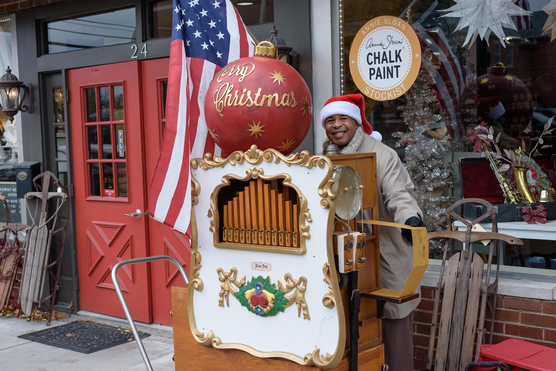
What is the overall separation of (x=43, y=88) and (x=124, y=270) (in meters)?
2.07

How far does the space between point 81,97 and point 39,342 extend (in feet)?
7.50

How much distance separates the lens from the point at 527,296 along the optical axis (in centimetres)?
348

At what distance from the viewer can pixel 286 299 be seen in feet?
7.79

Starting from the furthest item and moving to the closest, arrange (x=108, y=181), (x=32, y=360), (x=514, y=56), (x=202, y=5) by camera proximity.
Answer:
(x=108, y=181) → (x=32, y=360) → (x=514, y=56) → (x=202, y=5)

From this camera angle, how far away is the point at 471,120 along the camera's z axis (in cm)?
395

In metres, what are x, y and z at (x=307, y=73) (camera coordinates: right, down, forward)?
(0.21, -0.82, 4.22)

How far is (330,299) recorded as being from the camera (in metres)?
2.25

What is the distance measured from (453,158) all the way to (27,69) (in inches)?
171

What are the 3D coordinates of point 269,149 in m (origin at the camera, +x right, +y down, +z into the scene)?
(-0.03, -0.15, 2.38)

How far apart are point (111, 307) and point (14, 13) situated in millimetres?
3168

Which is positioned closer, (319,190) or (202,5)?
(319,190)

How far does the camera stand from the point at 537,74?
12.1 feet

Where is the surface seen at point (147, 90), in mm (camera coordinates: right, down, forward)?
(-1158, -847, 5152)

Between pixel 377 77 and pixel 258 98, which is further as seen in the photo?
pixel 377 77

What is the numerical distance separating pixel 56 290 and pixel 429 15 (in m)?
4.45

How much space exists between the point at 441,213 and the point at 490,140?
1.95 ft

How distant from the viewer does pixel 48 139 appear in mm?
5879

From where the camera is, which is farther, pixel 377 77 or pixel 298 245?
pixel 377 77

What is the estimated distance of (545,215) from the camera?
3.67 meters

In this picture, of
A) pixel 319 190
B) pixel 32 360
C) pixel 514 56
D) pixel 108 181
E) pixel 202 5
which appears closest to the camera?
pixel 319 190

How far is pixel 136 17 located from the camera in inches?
204

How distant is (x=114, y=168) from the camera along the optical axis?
546 cm
